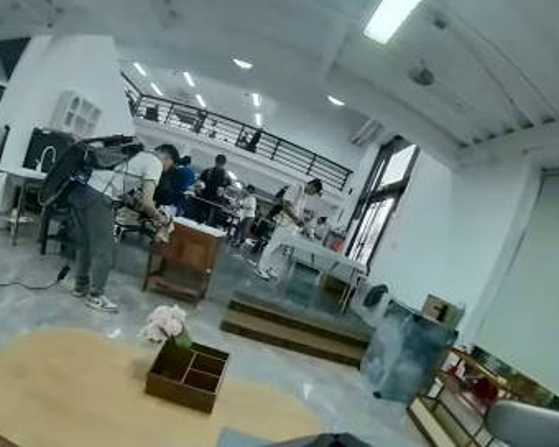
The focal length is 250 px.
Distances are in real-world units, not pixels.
How far is point (x=446, y=326) away from point (x=198, y=281)? Answer in a sentence. -> The distance separating point (x=446, y=326) and point (x=198, y=281) is roughly 235 centimetres.
What's the z-distance of point (x=507, y=309) from the camera? Answer in a sentence. -> The range from the camera to point (x=507, y=309) is 139 centimetres.
how far behind point (x=446, y=326), depth-wise, is point (x=198, y=281)? Answer in a sentence. -> Point (x=198, y=281) sits deeper in the scene than point (x=446, y=326), by 93 centimetres.
